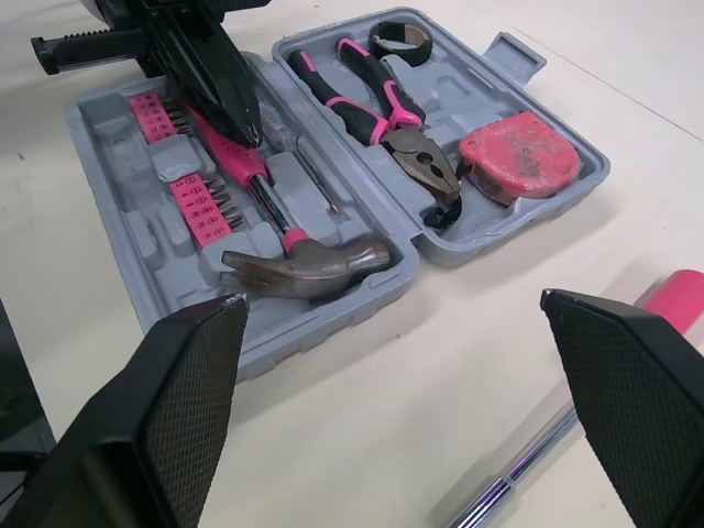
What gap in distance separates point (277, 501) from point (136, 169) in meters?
0.182

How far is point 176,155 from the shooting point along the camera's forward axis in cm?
23.1

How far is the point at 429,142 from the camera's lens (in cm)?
24.6

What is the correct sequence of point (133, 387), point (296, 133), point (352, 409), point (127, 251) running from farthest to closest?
point (296, 133), point (127, 251), point (352, 409), point (133, 387)

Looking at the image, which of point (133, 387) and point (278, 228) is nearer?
point (133, 387)

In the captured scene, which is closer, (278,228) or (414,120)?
(278,228)

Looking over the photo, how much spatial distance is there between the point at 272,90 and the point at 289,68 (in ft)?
0.085

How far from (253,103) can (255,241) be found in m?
0.068

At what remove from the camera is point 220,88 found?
0.660 ft

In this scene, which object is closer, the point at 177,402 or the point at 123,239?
the point at 177,402

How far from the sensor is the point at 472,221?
232 mm

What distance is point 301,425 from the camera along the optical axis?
16.9cm

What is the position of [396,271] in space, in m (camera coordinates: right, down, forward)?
(0.018, 0.002, 0.196)

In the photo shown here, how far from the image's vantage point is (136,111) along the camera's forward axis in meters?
0.251

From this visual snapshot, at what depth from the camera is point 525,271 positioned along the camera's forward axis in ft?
0.699

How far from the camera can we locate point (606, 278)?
0.213m

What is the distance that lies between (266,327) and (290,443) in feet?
0.168

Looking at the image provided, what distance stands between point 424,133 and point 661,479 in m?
0.220

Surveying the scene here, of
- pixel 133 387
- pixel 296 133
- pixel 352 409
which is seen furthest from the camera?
pixel 296 133

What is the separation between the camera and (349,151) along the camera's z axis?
242 mm

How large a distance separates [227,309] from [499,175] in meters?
0.182

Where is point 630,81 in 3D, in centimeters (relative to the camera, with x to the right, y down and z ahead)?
(20.2, -13.7, 31.6)

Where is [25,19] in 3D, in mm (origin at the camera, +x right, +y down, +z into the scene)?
(-260, -195, 334)
